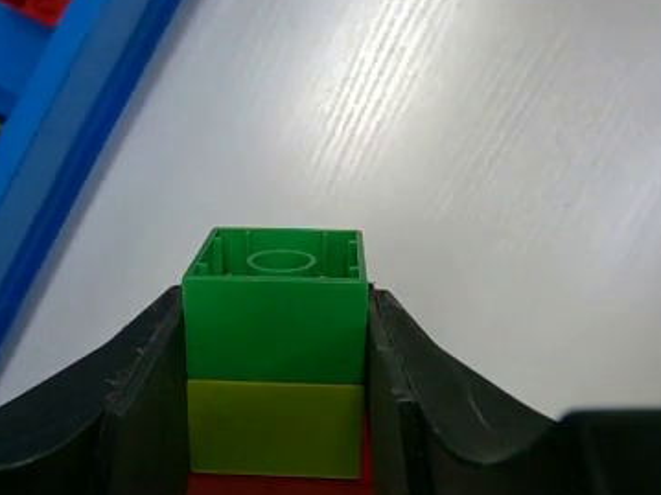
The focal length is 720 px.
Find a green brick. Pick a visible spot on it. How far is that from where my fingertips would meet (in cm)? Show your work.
Where the fingertips would meet: at (279, 300), depth ≈ 14.9 cm
Green brick: at (275, 297), depth ≈ 12.3 cm
Forward = object depth − fingertip depth = 12.3 − 14.9 = -2.6 cm
Right of the fingertips ≈ 0.0 cm
Down from the fingertips ≈ -0.4 cm
Total distance = √(forward² + right² + down²) = √((-2.6)² + 0.0² + (-0.4)²) = 2.6 cm
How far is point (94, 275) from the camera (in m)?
0.332
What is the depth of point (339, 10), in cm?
32.5
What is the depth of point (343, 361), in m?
0.125
